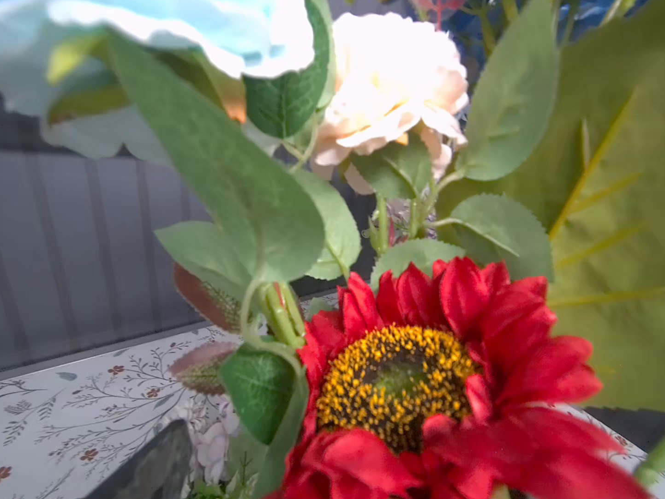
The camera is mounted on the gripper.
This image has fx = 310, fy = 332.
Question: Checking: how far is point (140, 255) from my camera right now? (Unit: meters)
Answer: Roughly 0.507 m.

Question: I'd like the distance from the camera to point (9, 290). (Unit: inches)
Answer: Somewhere near 17.1 in.

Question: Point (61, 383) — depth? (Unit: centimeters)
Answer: It's about 43.1 cm away.

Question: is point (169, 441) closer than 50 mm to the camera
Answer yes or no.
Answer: no

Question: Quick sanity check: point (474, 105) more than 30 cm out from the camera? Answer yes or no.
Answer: no

